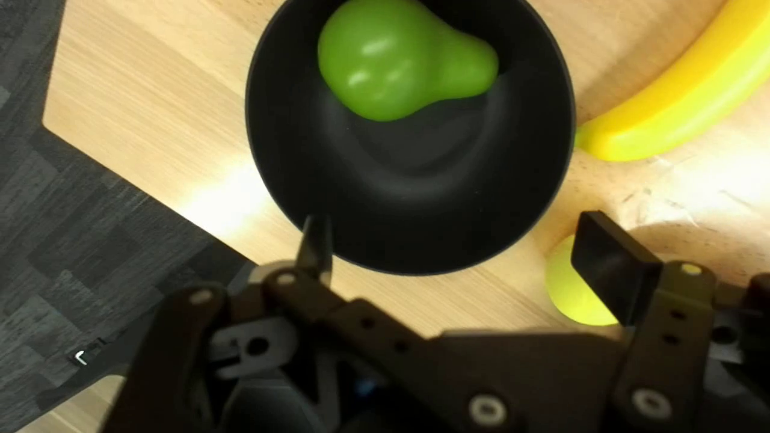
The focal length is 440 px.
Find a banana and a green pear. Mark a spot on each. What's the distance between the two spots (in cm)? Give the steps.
Banana: pixel (689, 96), depth ≈ 22.1 cm
Green pear: pixel (388, 61), depth ≈ 20.3 cm
Offset in the image plane ≈ 15.1 cm
Depth offset = 22.1 - 20.3 = 1.8 cm
Total distance = √(offset in the image plane² + depth offset²) = √(15.1² + 1.8²) = 15.2 cm
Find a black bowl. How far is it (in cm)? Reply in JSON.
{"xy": [421, 222], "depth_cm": 28.8}
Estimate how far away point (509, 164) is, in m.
0.265
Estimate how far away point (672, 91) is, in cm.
22.7
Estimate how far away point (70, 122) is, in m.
0.340
